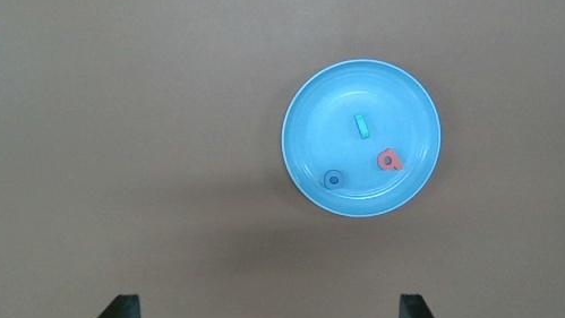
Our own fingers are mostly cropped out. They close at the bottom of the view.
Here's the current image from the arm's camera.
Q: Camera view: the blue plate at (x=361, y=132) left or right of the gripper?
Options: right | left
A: right
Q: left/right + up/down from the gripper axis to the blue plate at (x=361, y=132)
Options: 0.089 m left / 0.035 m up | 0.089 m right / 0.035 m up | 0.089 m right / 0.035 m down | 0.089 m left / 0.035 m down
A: 0.089 m right / 0.035 m up
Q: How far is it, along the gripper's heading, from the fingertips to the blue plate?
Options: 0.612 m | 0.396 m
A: 0.396 m
